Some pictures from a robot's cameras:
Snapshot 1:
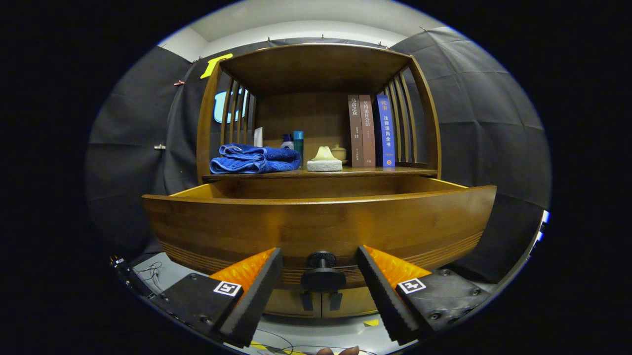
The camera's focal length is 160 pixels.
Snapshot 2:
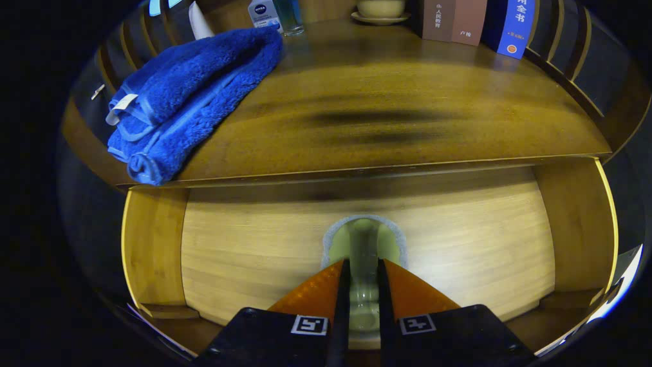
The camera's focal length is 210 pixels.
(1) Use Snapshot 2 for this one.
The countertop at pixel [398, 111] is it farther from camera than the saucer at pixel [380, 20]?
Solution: no
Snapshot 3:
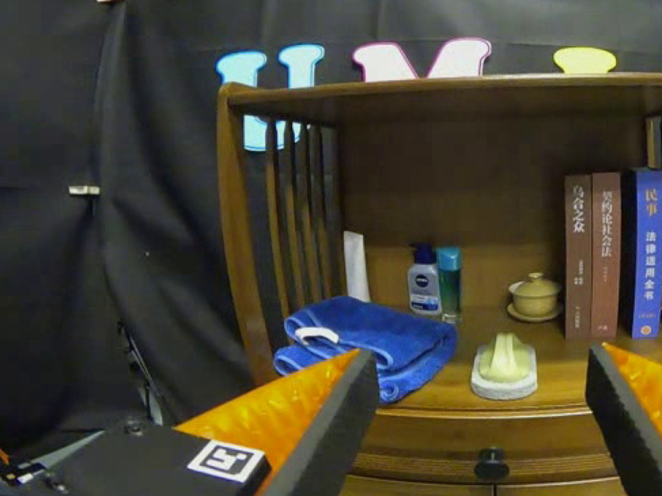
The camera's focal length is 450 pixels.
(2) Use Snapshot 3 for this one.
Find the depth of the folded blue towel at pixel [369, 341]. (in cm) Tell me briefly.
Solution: It's about 52.6 cm away.
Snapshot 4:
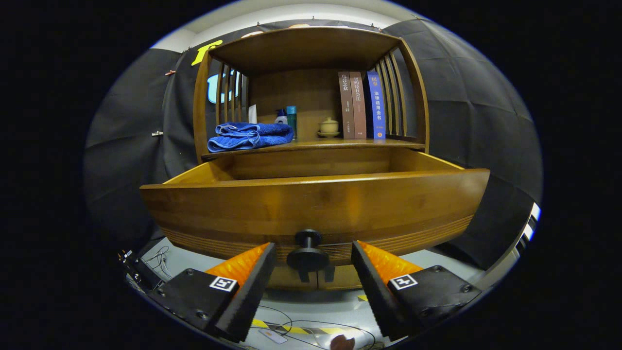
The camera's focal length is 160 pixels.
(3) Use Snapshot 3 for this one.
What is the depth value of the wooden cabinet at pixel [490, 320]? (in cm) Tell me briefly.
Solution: I'd say 68.1 cm.
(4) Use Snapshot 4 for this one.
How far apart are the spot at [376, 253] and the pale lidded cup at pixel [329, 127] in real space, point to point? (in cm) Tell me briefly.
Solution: Somewhere around 50.0 cm.
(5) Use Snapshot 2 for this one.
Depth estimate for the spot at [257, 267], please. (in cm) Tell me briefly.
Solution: Depth: 20.2 cm.
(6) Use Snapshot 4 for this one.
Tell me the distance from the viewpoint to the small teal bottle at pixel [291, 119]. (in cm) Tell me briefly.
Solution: 53.0 cm from the camera.
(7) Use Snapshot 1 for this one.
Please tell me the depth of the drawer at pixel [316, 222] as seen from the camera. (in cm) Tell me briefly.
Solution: The camera is 13.6 cm from the drawer at pixel [316, 222].
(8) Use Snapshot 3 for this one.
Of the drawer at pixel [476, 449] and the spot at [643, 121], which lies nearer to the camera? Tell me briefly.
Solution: It looks like the drawer at pixel [476, 449] is nearer.
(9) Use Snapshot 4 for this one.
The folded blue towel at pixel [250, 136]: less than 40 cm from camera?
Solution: yes
